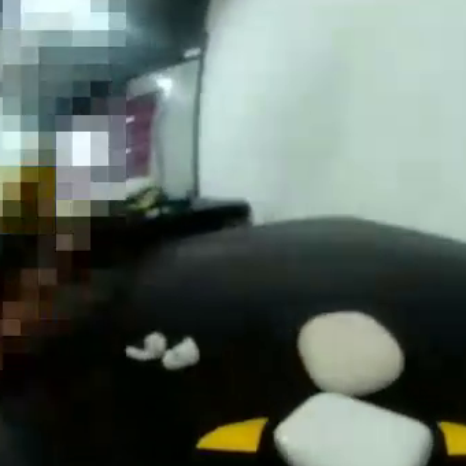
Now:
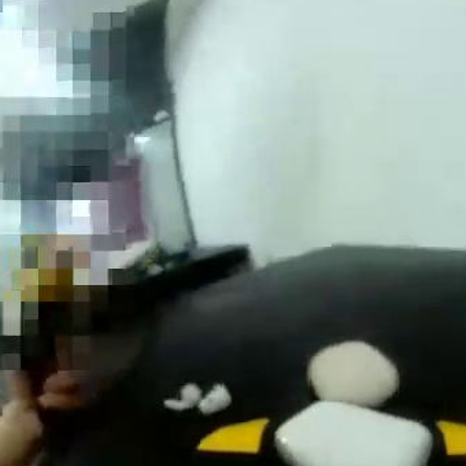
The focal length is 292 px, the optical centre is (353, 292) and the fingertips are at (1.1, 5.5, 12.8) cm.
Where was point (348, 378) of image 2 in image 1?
[345, 358]
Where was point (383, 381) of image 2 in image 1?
[384, 364]
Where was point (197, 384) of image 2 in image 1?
[163, 333]
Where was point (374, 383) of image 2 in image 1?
[375, 366]
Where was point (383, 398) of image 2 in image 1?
[383, 383]
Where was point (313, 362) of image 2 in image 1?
[304, 331]
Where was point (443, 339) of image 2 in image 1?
[450, 328]
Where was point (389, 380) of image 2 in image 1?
[392, 363]
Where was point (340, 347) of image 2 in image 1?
[336, 318]
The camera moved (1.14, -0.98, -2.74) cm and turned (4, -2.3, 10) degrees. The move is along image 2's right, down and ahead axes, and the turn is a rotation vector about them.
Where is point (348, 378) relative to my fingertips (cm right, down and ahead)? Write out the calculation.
Same point in image 1: (345, 358)
Lens distortion: small
With the camera's turn undone = (345, 358) rotated by (-4, 2.3, -10) degrees = (370, 379)
Shift in x = 370 - 348 = 22 px
Pixels from centre = 370 - 353 = 17 px
Depth = (focal length * move right - pixels from centre * move ahead) / shift = (292 * 1.14 - 17 * (-2.74)) / 22 = (332.88 - (-46.58)) / 22 = 379.46 / 22 = 17.2 cm
Right of the camera ~ -0.3 cm
Down from the camera ~ 5.3 cm
From the fingertips = (right, down, depth) - fingertips = (-0.3, 5.3, 17.2) - (1.1, 5.5, 12.8) = (-1.4, -0.2, 4.4) cm
Would the fingertips close on that exact spot? no
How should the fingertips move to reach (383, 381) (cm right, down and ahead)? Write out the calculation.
Same point in image 1: (384, 364)
Lens distortion: small
With the camera's turn undone = (384, 364) rotated by (-4, 2.3, -10) degrees = (411, 379)
Shift in x = 411 - 383 = 28 px
Pixels from centre = 411 - 353 = 58 px
Depth = (focal length * move right - pixels from centre * move ahead) / shift = (292 * 1.14 - 58 * (-2.74)) / 28 = (332.88 - (-158.92)) / 28 = 491.8 / 28 = 17.6 cm
Right of the camera ~ 1.9 cm
Down from the camera ~ 5.6 cm
From the fingertips = (right, down, depth) - fingertips = (1.9, 5.6, 17.6) - (1.1, 5.5, 12.8) = (0.8, 0.1, 4.8) cm
Would the fingertips close on that exact spot? no
